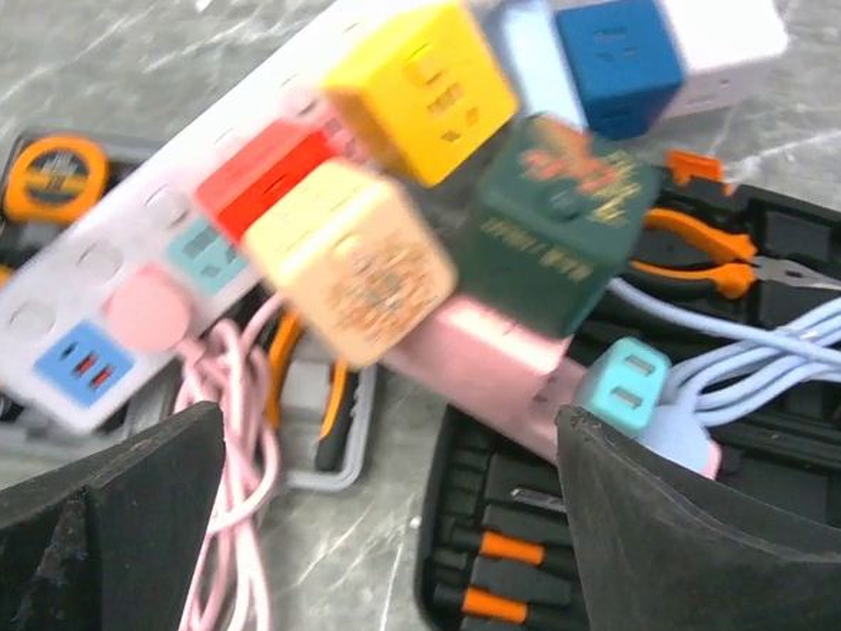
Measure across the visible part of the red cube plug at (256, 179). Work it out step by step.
Actual size ≈ 5.9 cm
Opposite edges: (211, 221), (312, 128)
Size in the image = √((312 - 211)² + (221 - 128)²) = 137 px
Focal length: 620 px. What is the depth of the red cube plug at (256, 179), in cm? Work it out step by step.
Distance = focal length · actual size / size in the image = 620 · 5.9 / 137 = 26.7 cm
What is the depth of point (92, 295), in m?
0.298
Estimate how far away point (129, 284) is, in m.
0.300
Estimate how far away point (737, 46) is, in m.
0.334
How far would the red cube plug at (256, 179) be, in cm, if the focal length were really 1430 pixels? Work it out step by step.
Distance = focal length · actual size / size in the image = 1430 · 5.9 / 137 = 61.6 cm
